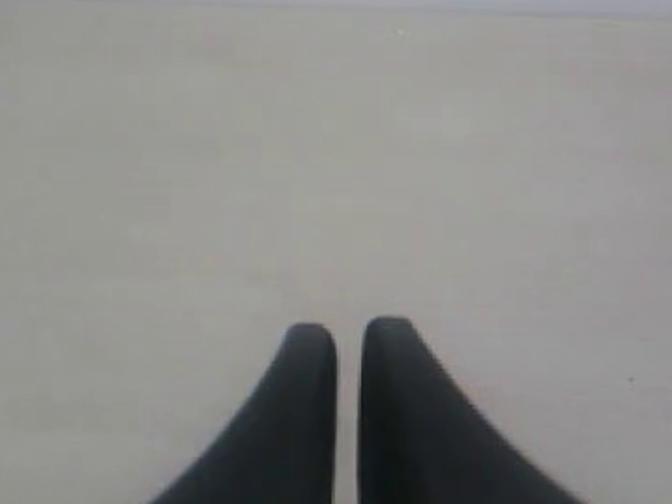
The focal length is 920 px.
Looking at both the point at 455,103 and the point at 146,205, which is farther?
the point at 455,103

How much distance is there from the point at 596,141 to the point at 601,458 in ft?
0.759

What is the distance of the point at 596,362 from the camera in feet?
1.291

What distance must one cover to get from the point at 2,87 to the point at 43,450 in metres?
0.290

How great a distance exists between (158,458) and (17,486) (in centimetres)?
4.9

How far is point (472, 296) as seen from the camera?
0.423 meters

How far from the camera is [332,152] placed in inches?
20.14

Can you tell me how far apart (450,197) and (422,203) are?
0.017 meters

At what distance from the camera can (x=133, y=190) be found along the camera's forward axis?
480mm

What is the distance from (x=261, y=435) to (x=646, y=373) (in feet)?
1.083

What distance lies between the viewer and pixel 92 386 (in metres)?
0.375

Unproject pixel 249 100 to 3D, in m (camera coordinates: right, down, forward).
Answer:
(-0.053, -0.093, 0.558)

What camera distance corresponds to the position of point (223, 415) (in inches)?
14.32

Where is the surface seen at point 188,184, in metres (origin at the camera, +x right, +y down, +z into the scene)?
(-0.078, -0.036, 0.485)

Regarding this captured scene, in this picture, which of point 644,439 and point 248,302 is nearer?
point 644,439

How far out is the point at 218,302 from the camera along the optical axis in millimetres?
414

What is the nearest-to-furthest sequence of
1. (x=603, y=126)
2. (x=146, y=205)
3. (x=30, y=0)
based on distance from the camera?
(x=146, y=205) < (x=603, y=126) < (x=30, y=0)

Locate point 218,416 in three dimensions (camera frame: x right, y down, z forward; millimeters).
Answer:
(-45, 63, 363)

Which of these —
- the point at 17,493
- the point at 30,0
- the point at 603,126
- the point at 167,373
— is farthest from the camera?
the point at 30,0

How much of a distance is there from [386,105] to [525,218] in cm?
13.0

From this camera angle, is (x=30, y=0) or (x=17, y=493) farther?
(x=30, y=0)

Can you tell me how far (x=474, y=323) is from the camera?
410 mm

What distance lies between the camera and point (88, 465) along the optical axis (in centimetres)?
34.6
